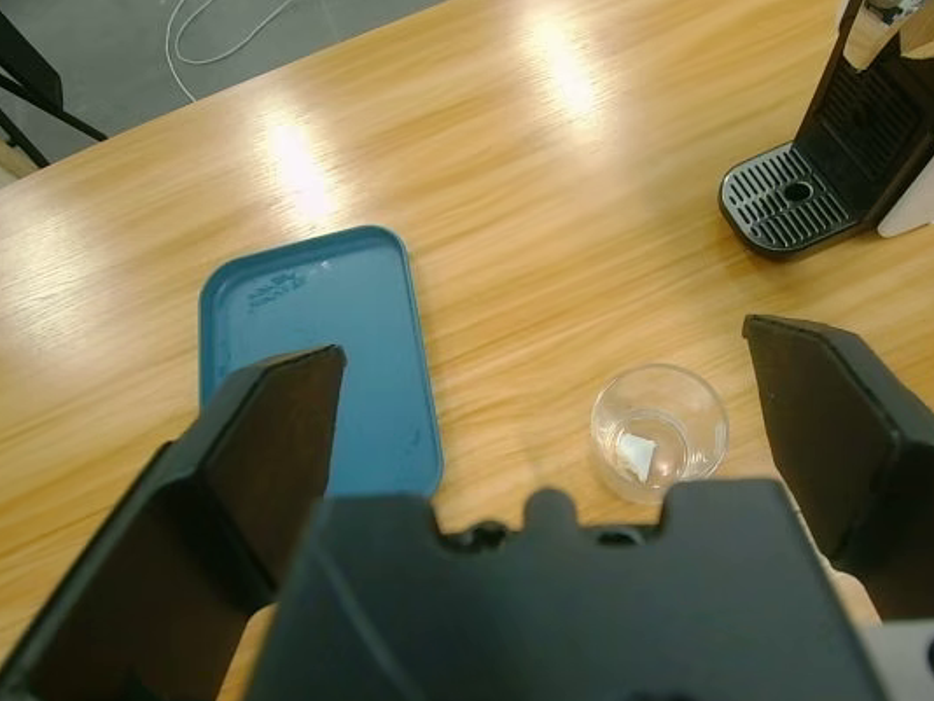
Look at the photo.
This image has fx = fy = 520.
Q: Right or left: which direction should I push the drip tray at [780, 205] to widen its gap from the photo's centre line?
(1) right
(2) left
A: (1)
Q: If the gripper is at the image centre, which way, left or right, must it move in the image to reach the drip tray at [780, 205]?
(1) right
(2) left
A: (1)
